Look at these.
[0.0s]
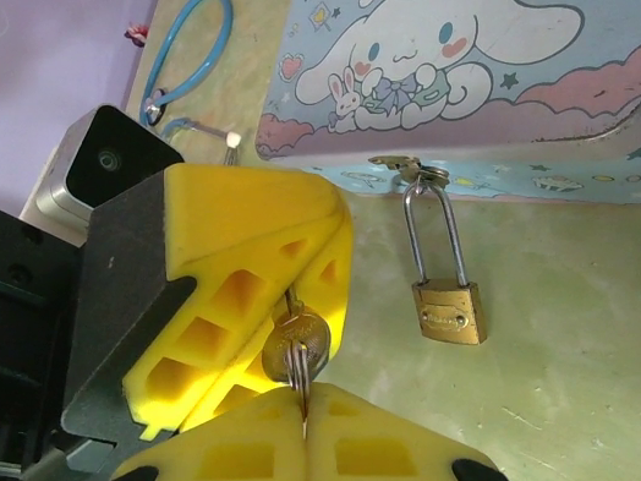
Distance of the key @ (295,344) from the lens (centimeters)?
9.6cm
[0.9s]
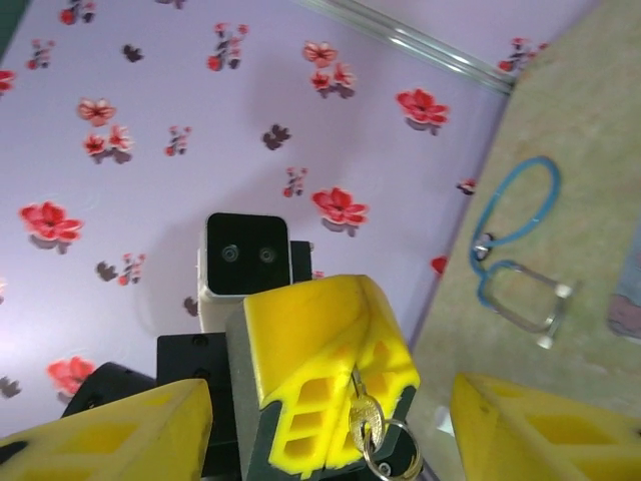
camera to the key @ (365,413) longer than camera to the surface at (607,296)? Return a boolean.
false
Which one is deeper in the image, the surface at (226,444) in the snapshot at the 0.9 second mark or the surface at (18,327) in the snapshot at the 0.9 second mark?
the surface at (18,327) in the snapshot at the 0.9 second mark
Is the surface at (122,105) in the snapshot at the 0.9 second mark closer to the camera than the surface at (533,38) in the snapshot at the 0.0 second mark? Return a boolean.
false
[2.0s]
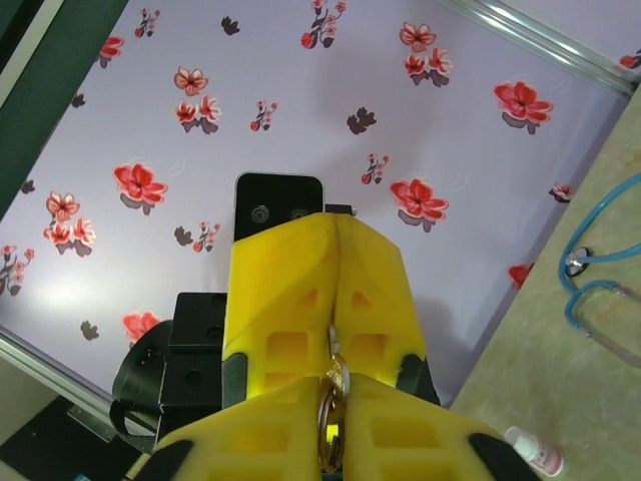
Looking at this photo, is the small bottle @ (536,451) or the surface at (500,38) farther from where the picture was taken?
the surface at (500,38)
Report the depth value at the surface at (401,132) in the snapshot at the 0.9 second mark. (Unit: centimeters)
81.4cm
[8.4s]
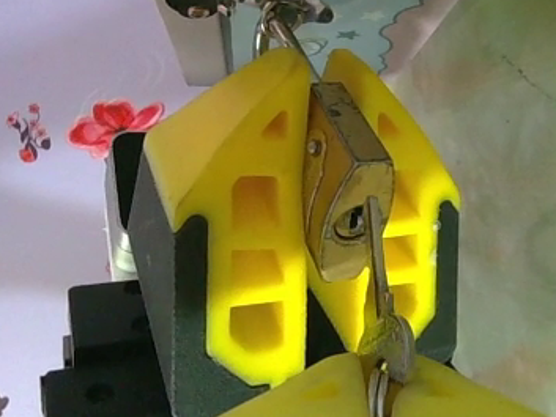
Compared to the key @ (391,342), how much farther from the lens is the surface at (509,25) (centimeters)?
7.8cm
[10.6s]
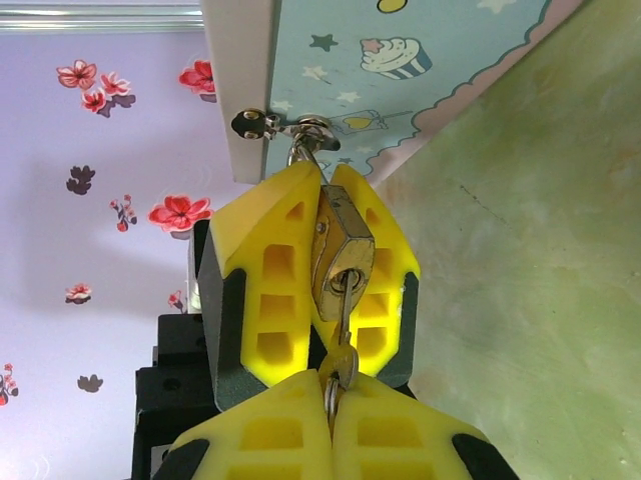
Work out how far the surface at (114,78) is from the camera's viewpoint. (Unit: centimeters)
74.2cm
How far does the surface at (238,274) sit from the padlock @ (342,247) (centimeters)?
2.9cm
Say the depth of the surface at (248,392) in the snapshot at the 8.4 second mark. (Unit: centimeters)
12.1cm
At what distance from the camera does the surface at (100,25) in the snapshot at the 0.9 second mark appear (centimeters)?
78.9cm
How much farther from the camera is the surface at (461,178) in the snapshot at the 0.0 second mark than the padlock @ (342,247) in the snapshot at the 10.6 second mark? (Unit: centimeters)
10.6cm
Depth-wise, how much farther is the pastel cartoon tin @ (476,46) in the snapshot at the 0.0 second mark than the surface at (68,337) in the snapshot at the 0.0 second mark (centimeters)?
4.8cm
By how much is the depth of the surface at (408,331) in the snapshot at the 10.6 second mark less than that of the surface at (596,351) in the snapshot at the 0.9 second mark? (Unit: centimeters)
20.9cm
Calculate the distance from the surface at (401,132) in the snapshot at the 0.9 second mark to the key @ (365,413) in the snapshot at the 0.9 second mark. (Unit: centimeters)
77.5cm
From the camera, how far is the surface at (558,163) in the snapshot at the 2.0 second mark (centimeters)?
74.5cm
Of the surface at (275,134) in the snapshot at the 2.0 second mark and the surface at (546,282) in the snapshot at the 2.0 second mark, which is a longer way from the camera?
the surface at (275,134) in the snapshot at the 2.0 second mark
